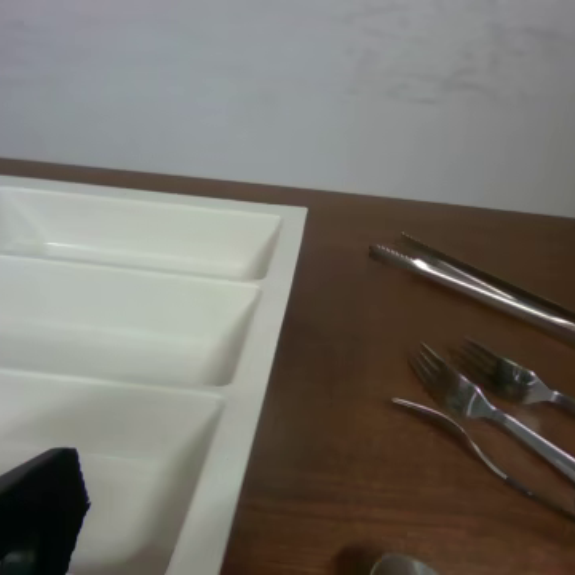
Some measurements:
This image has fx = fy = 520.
Prompt: To separate the thin metal utensil at (428, 412) from the fork at (516, 384) by inserting the gripper between them, on which side of the thin metal utensil at (428, 412) does it enter in the image, right or left?
1. left
2. right
Response: 2

Prompt: If the photo were rotated 90 degrees clockwise, would the fork at (516, 384) appear below or above the thin metal utensil at (428, 412)?
1. below
2. above
Response: 1

